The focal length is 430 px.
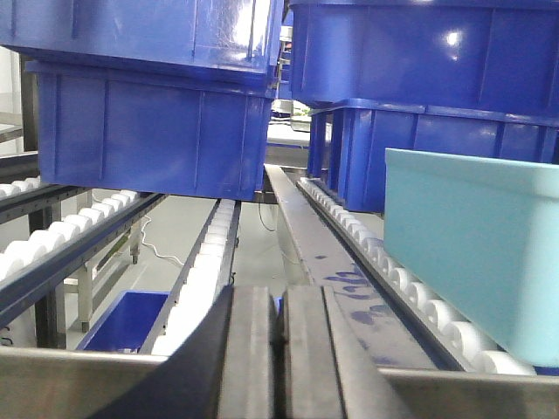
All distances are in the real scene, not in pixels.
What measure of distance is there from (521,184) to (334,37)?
0.582m

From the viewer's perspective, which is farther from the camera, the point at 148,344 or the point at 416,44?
the point at 416,44

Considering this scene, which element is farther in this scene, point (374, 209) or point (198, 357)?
point (374, 209)

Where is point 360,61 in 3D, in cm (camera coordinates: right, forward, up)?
(15.5, 73.5, 21.8)

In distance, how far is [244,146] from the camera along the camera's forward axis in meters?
0.629

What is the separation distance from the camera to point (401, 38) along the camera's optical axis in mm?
713

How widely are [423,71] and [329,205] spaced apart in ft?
0.882

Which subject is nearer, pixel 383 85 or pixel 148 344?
pixel 148 344

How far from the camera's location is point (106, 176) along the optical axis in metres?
0.626

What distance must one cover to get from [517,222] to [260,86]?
436 mm

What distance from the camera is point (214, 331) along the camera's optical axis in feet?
0.286

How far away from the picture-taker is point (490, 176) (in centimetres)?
24.5

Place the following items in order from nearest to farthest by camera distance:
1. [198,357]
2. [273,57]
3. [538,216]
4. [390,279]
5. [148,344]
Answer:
[198,357], [538,216], [148,344], [390,279], [273,57]

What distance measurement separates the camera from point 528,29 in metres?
0.678

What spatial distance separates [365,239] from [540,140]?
1.204 feet

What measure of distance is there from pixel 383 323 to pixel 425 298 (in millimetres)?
62

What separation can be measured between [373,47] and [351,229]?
1.145 ft

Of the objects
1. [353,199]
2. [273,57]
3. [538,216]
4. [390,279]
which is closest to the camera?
[538,216]

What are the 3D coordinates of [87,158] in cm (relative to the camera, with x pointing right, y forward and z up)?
(-25.6, 61.7, 4.5)

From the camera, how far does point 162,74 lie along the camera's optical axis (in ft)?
1.917

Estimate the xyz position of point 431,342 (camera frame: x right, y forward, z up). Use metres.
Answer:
(0.105, 0.281, -0.098)

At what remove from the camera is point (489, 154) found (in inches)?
26.01

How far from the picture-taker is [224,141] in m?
0.628
